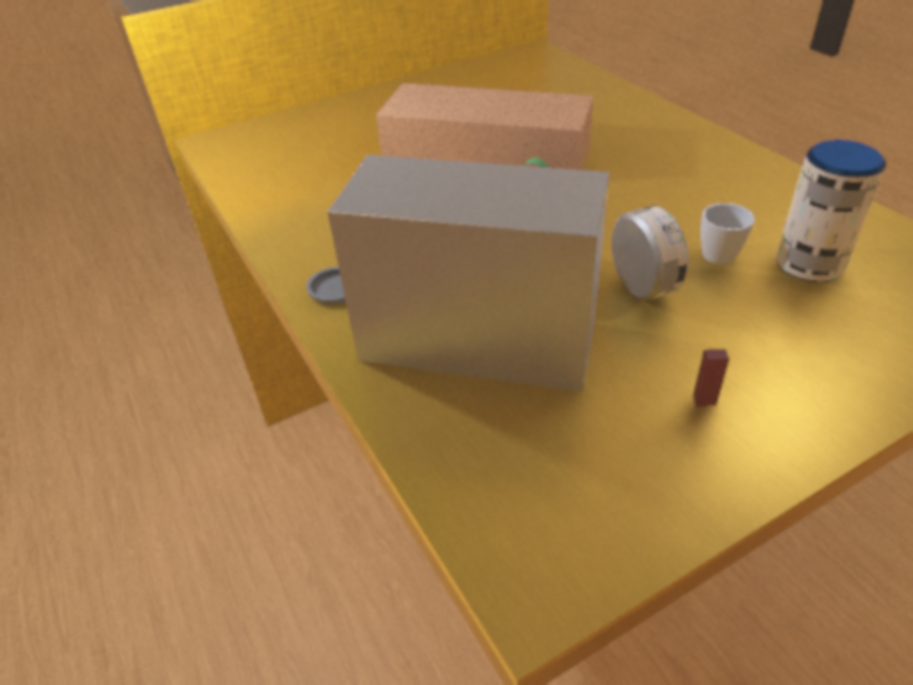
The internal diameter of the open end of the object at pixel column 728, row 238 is 45 mm.
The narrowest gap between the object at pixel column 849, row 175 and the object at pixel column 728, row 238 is 30 mm.
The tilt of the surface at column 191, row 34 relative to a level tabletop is 90°.
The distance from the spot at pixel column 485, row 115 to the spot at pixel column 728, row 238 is 330 mm.
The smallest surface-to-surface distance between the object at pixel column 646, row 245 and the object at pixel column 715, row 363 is 103 mm.
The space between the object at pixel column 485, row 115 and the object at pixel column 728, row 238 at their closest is 177 mm.
